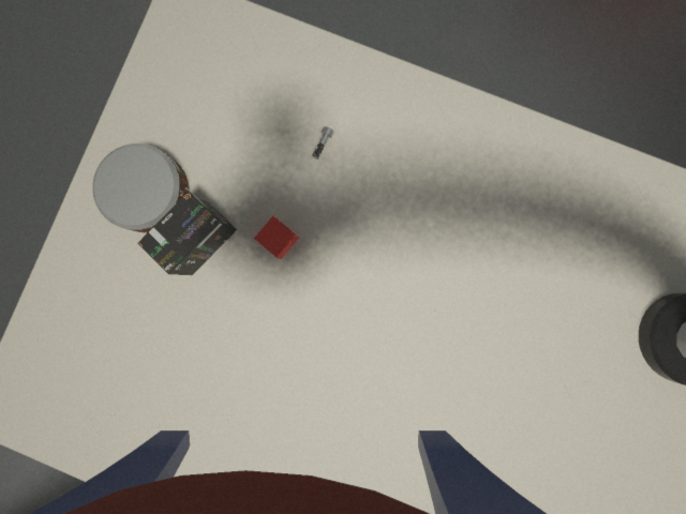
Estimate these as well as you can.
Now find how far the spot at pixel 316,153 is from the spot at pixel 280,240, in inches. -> about 3.9 inches
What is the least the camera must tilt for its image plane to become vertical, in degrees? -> about 86°
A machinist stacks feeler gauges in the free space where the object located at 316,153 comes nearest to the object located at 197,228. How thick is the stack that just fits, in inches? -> about 4.2 inches
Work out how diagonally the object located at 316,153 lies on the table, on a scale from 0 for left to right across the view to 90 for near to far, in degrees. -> about 64°
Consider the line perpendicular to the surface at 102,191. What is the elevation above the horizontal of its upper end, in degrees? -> about 90°
